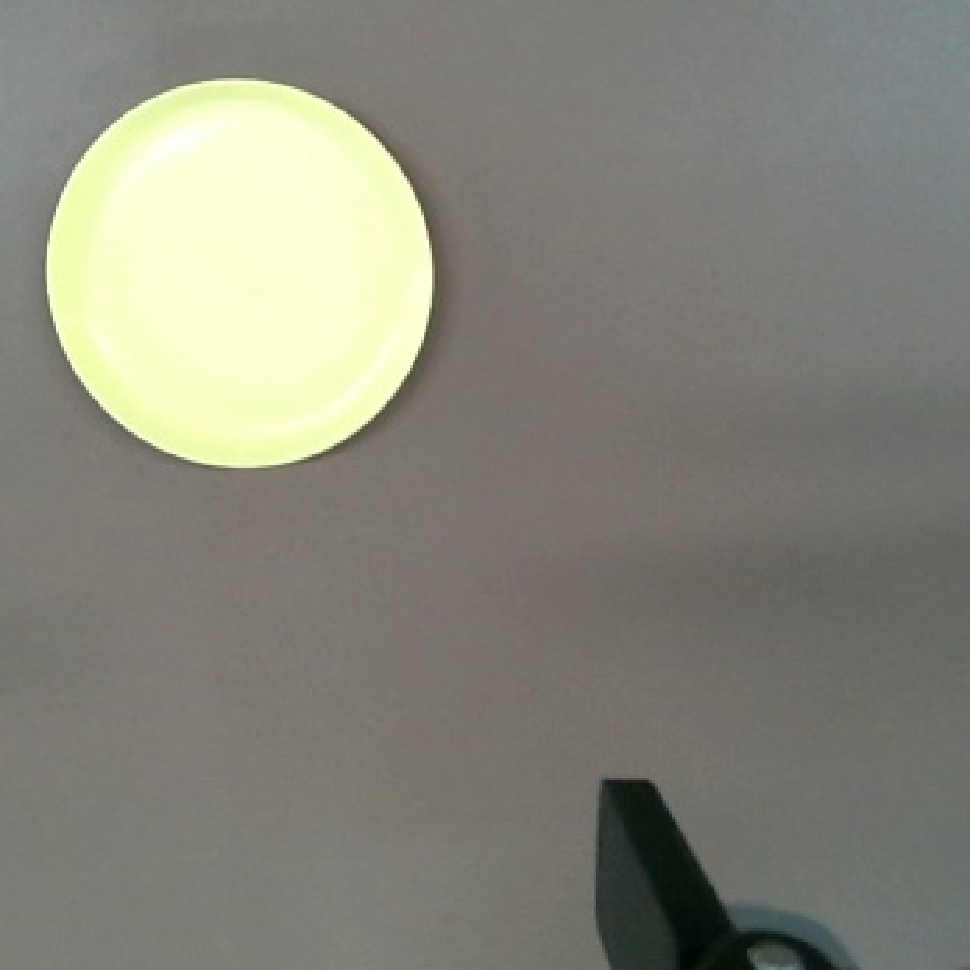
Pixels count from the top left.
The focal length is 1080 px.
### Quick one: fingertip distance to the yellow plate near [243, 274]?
38.8 centimetres

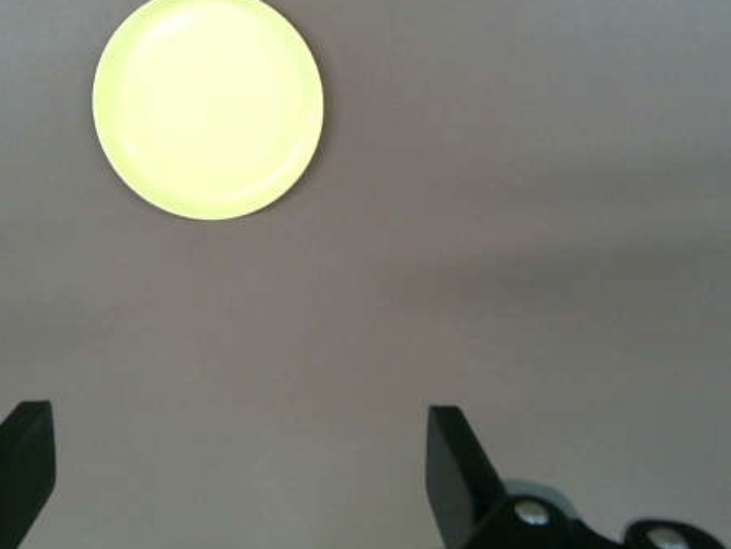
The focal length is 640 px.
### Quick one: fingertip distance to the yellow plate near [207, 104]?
38.3 centimetres

